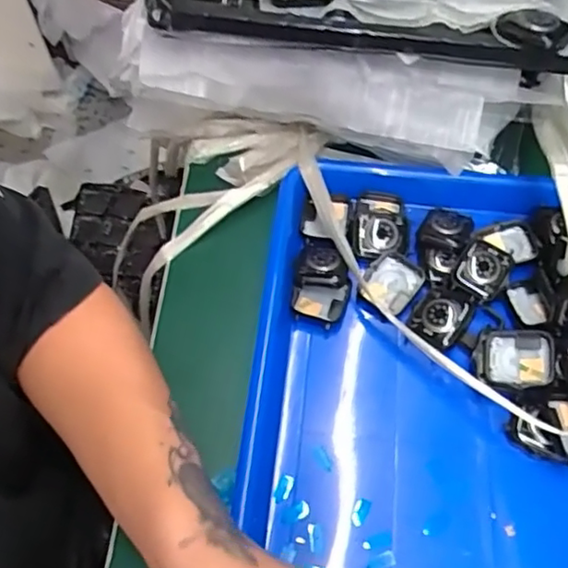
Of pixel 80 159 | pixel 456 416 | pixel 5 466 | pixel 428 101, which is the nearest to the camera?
pixel 5 466

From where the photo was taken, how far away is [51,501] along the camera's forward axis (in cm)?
39.2

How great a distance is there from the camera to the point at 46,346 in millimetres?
357

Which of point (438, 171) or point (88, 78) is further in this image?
point (88, 78)

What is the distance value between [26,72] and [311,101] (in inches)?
46.79

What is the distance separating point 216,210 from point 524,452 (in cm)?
28.1

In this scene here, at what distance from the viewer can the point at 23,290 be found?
0.35 meters

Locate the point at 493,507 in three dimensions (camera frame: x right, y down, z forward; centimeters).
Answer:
(12.9, 13.7, 35.5)

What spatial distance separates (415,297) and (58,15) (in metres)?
1.29

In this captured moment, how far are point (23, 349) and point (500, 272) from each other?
12.29 inches

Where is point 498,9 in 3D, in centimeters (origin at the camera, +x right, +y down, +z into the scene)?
(13.8, -17.6, 39.3)

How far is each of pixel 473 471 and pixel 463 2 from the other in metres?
0.30

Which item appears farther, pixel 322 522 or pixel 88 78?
pixel 88 78

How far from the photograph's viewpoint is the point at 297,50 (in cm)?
41.7

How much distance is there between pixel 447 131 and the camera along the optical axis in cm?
43.9

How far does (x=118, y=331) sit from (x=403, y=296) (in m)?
0.20

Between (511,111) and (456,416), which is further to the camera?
(511,111)

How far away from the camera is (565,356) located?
382 millimetres

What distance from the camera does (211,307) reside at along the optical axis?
0.48 m

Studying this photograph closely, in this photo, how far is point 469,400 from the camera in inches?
15.48

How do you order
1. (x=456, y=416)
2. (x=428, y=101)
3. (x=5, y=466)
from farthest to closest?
(x=428, y=101)
(x=456, y=416)
(x=5, y=466)

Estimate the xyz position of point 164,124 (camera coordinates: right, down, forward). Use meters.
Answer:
(-0.096, -0.128, 0.509)

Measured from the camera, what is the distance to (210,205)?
0.48 meters
